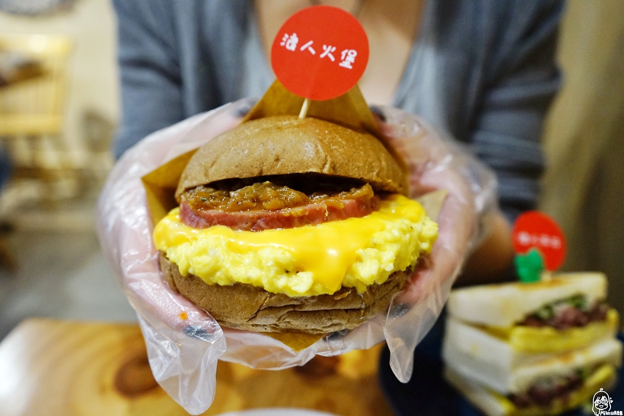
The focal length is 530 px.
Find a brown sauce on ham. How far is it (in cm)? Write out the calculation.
Location: (273, 206)
Edges: (181, 209), (378, 204)
Size in pixels = sqrt((378 - 181)**2 + (209 - 204)**2) = 197 px
Physical size ~ 8.6 cm
Distance = focal length * physical size / size in pixels = 530 * 8.6 / 197 = 23.1 cm
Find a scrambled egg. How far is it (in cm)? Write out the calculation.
Location: (303, 250)
Edges: (168, 257), (433, 243)
Size in pixels = sqrt((433 - 168)**2 + (257 - 243)**2) = 265 px
Physical size ~ 11.0 cm
Distance = focal length * physical size / size in pixels = 530 * 11.0 / 265 = 22.0 cm
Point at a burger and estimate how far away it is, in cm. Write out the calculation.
Location: (293, 228)
Edges: (153, 235), (430, 220)
Size in pixels = sqrt((430 - 153)**2 + (235 - 220)**2) = 277 px
Physical size ~ 12.1 cm
Distance = focal length * physical size / size in pixels = 530 * 12.1 / 277 = 23.2 cm
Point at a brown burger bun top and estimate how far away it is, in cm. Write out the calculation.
Location: (293, 155)
Edges: (196, 153), (400, 164)
Size in pixels = sqrt((400 - 196)**2 + (164 - 153)**2) = 204 px
Physical size ~ 9.2 cm
Distance = focal length * physical size / size in pixels = 530 * 9.2 / 204 = 23.9 cm
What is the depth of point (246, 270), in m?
0.215
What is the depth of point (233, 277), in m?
0.215
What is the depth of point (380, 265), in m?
0.218
